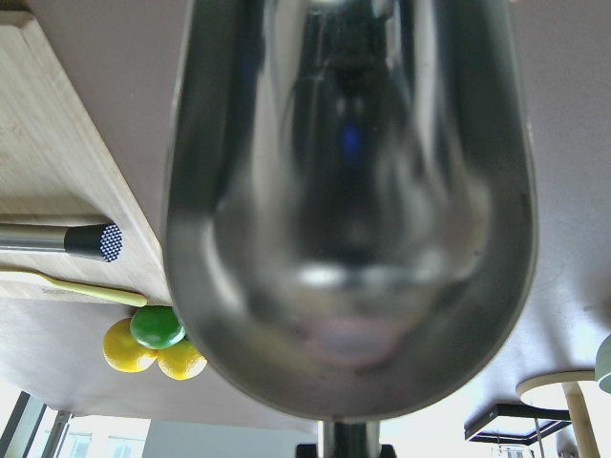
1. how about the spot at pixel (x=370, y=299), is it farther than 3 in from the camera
yep
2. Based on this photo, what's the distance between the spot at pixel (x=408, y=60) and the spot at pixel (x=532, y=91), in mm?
156 mm
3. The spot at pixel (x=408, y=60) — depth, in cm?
13.8 cm
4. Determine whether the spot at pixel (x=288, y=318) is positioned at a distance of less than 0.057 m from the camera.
nope
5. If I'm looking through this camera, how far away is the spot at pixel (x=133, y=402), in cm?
92.0 cm
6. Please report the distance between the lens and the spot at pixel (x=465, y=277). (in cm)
11.7 cm
